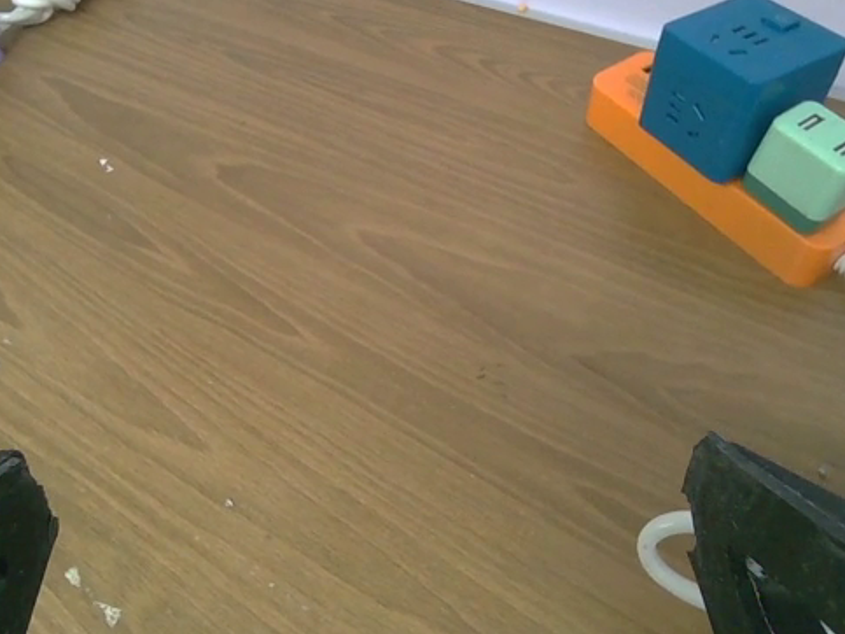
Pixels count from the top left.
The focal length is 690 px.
**Question:** Robot gripper fingers open to 9cm: is the cube near (740,60) narrow enough to fit between them?
**Answer:** yep

**Question:** Does the cube near (740,60) need to be pushed right or left to be horizontally centred in the photo?
**Answer:** left

